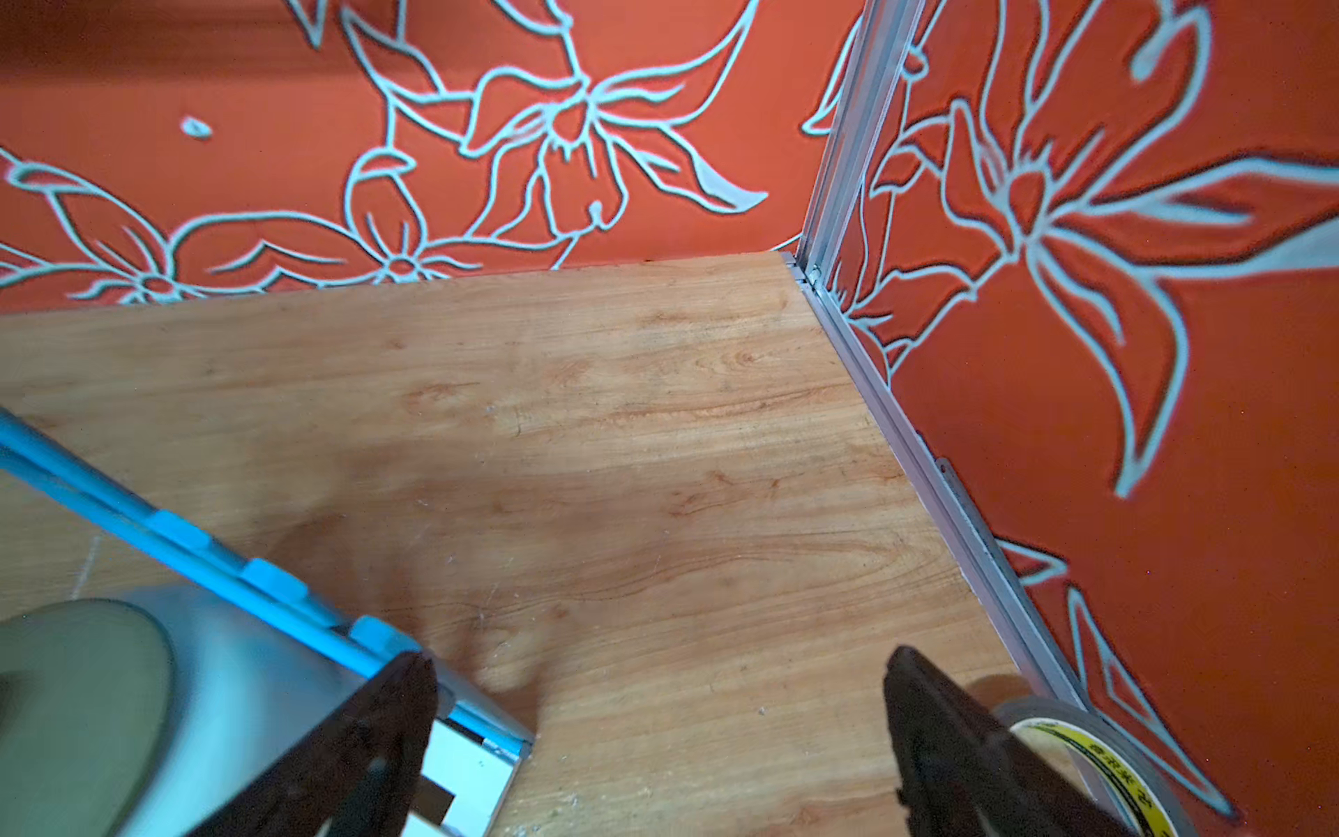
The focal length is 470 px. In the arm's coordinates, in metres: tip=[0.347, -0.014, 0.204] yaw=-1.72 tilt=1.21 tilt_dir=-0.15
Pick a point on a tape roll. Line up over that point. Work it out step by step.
Tape roll: at (1043, 722)
Going straight down, the gripper lands at: (647, 791)
Offset right in the picture ≈ 0.205 m
Offset up in the picture ≈ 0.029 m
Picture right, in the arm's axes = (cos(yaw), sin(yaw)) = (cos(-1.72), sin(-1.72)) = (-0.149, -0.989)
Picture up, in the arm's axes = (-sin(yaw), cos(yaw)) = (0.989, -0.149)
Move = offset right * picture right + offset up * picture up = 0.205 * (-0.149, -0.989) + 0.029 * (0.989, -0.149) = (-0.002, -0.207) m
New position = tip + move = (0.347, -0.014) + (-0.002, -0.207) = (0.345, -0.221) m
Distance to move = sqrt((-0.002)^2 + (-0.207)^2) = 0.207 m
Lined up to begin with (within 0.02 m)? 0.207 >= 0.02, so no
